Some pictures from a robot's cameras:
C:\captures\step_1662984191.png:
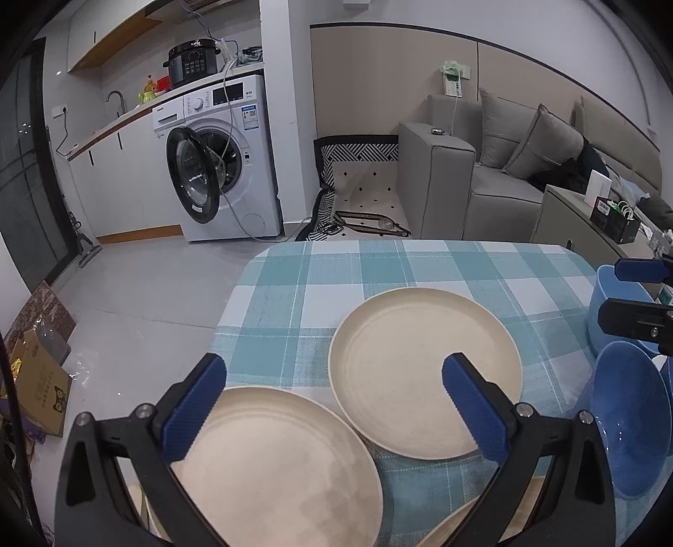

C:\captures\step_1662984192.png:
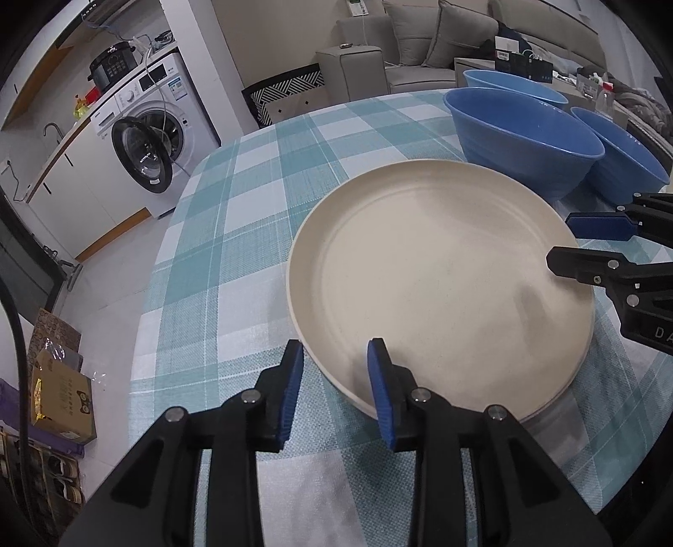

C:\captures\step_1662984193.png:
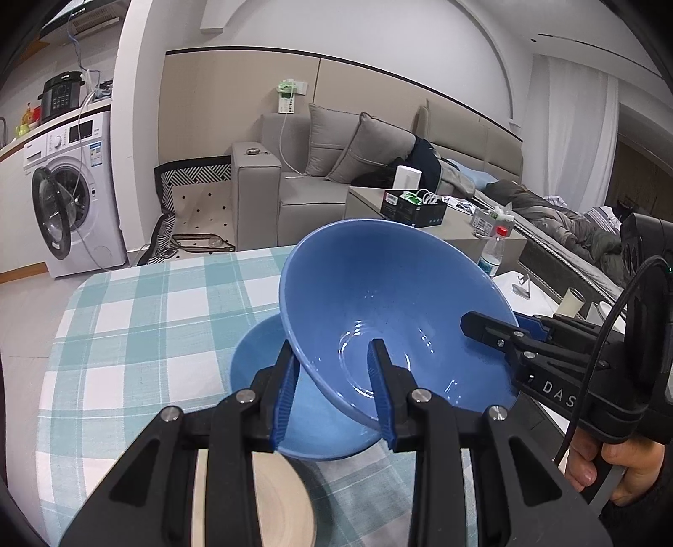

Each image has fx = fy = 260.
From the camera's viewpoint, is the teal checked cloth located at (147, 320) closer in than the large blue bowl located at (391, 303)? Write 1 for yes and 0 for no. 0
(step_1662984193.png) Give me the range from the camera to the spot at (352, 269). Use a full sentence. The range from the camera to the spot at (352, 269) is 202 millimeters.
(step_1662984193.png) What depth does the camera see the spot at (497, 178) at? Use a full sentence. From where the picture was taken, the spot at (497, 178) is about 2347 millimeters away.
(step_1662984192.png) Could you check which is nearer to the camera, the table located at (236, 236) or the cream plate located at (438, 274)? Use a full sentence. The nearer to the camera, of the table located at (236, 236) and the cream plate located at (438, 274), is the cream plate.
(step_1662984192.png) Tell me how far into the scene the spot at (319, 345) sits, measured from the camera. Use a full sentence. The z-distance from the camera to the spot at (319, 345) is 131 millimeters.
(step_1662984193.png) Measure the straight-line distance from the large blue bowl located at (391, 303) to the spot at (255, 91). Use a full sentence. Going straight from the large blue bowl located at (391, 303) to the spot at (255, 91) covers 1712 millimeters.
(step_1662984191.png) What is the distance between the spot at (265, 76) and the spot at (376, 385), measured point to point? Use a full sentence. Going straight from the spot at (265, 76) to the spot at (376, 385) covers 1184 millimeters.
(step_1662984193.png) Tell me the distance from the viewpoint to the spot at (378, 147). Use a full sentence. The range from the camera to the spot at (378, 147) is 1252 millimeters.
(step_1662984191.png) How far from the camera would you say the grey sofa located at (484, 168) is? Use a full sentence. The scene depth at the grey sofa located at (484, 168) is 1119 millimeters.
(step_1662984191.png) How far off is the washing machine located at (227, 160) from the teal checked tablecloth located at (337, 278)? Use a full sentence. The direct distance between the teal checked tablecloth located at (337, 278) and the washing machine located at (227, 160) works out to 1017 millimeters.
